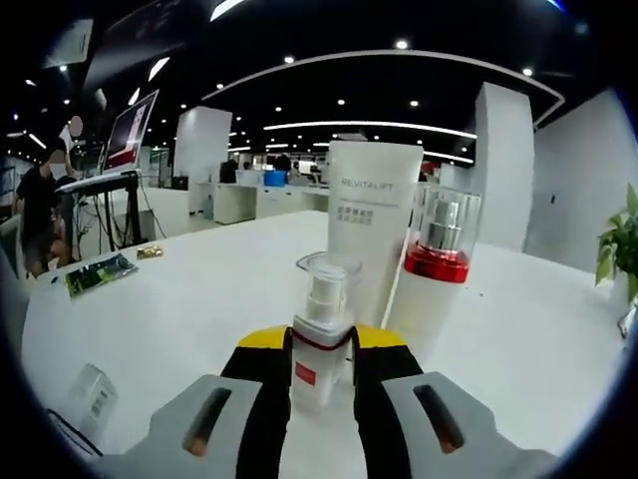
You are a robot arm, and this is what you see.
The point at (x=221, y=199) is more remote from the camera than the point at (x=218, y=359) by 3254 mm.
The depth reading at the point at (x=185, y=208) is 1748 mm.
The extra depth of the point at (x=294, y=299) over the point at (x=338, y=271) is 193 mm.
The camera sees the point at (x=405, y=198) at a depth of 109 mm.
